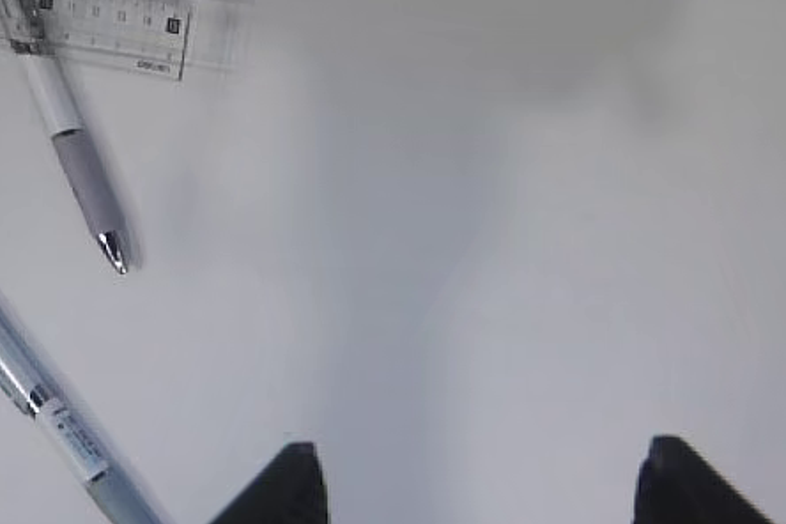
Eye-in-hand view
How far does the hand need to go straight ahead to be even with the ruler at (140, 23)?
226 mm

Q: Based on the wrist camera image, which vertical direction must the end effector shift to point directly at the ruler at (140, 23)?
Up

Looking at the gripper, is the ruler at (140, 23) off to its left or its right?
Left

